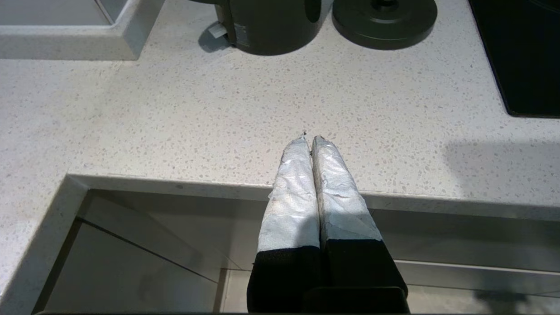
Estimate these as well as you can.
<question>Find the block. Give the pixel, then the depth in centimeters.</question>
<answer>The camera can't see the block from here.</answer>
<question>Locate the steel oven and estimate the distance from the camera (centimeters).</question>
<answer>This image doesn't seem to have a steel oven in it.</answer>
